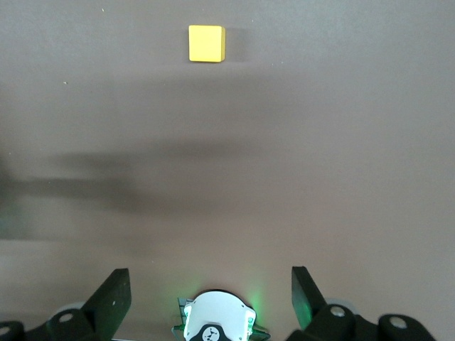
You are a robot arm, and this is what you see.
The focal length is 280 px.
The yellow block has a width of 6 centimetres.
